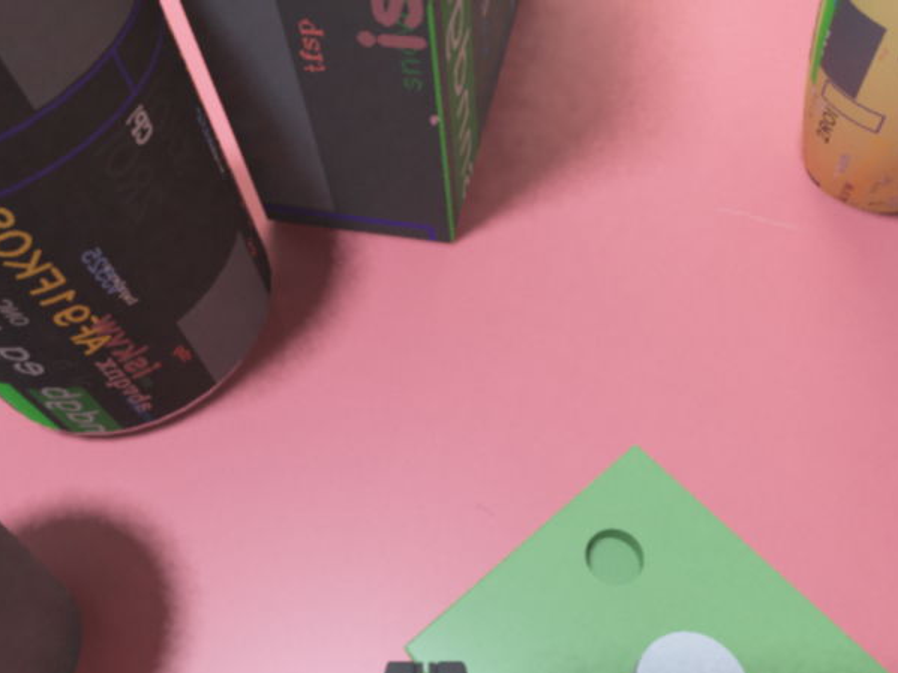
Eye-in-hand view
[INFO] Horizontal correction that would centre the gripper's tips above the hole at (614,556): 4.6 cm
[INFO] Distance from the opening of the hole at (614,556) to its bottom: 0.6 cm
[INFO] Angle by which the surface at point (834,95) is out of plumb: 9 degrees
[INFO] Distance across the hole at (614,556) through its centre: 1.1 cm
